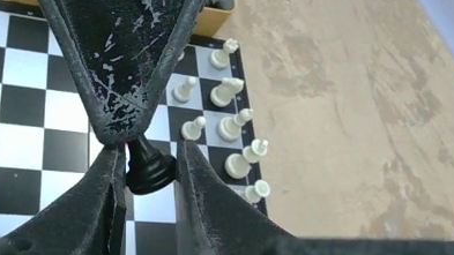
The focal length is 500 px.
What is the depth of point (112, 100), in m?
0.127
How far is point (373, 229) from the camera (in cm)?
43.8
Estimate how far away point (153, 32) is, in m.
0.122
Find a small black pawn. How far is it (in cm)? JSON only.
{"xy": [151, 173], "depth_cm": 13.3}
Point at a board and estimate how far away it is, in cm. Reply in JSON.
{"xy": [12, 148], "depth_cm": 33.7}
